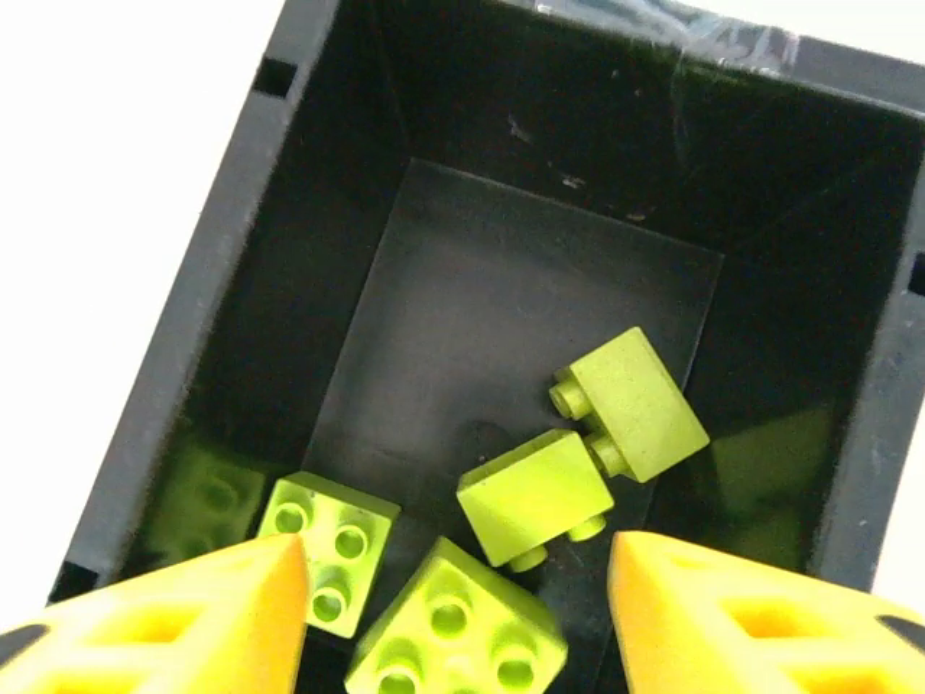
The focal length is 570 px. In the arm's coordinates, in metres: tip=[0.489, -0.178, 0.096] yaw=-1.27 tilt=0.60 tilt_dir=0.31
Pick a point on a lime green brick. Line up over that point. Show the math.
Lime green brick: pixel (460, 629)
Spot straight below the gripper: (458, 526)
Gap right in the picture ≈ 0.000 m
Gap up in the picture ≈ -0.019 m
Picture right, in the arm's axes = (cos(yaw), sin(yaw)) = (cos(-1.27), sin(-1.27)) = (0.296, -0.955)
Picture up, in the arm's axes = (-sin(yaw), cos(yaw)) = (0.955, 0.296)
Move = gap right × picture right + gap up × picture up = 0.000 × (0.296, -0.955) + (-0.019) × (0.955, 0.296) = (-0.018, -0.006) m
Goal = tip + move = (0.489, -0.178) + (-0.018, -0.006) = (0.471, -0.184) m
Distance to move = √((-0.018)² + (-0.006)²) = 0.019 m
Lined up to begin with (within 0.02 m)? 0.019 < 0.02, so yes
